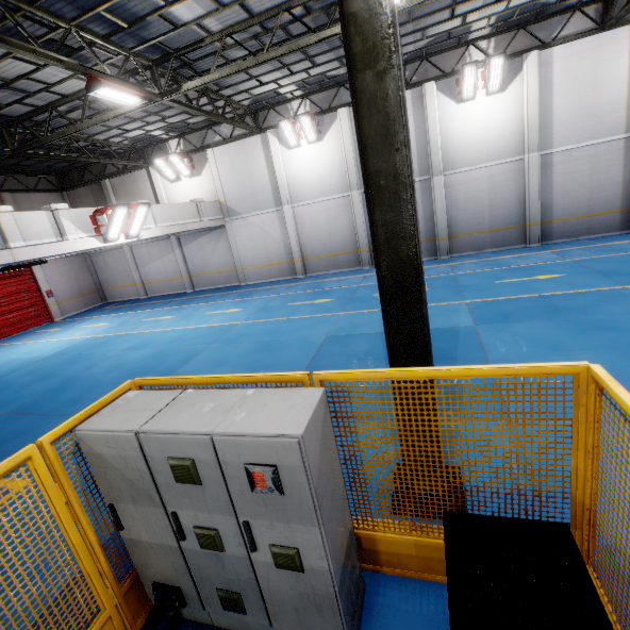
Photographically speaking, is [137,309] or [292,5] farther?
[137,309]

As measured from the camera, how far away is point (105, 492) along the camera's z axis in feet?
9.97

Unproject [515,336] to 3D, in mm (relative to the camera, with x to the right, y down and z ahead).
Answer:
(4542, 485, 7751)

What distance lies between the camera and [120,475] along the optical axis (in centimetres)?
289

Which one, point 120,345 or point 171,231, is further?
point 171,231

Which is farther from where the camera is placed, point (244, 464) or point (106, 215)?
point (106, 215)

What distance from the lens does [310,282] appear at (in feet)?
59.4

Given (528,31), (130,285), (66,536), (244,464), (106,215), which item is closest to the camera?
(244,464)

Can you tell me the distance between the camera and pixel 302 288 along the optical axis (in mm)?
16931

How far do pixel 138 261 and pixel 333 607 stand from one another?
24820 millimetres

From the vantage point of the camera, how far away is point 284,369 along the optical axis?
8.42 meters

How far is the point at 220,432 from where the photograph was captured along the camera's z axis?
2428 mm

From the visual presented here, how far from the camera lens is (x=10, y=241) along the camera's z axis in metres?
9.71

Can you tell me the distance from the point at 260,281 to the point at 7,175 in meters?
16.2

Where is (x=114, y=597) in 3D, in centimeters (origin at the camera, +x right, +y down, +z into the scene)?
(-186, 262, 320)

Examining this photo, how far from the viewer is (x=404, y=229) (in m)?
3.13

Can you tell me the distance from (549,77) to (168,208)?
1754cm

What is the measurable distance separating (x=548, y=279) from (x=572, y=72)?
377 inches

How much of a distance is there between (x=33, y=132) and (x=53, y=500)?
52.9 ft

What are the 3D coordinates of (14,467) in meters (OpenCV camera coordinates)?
(-2.24, 1.13, 2.54)

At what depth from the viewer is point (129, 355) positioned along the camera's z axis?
11.9 metres

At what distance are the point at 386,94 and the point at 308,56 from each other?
12831 mm

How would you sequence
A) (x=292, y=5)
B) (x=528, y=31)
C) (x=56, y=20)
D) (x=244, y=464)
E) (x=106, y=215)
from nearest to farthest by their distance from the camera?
(x=244, y=464) < (x=56, y=20) < (x=292, y=5) < (x=106, y=215) < (x=528, y=31)
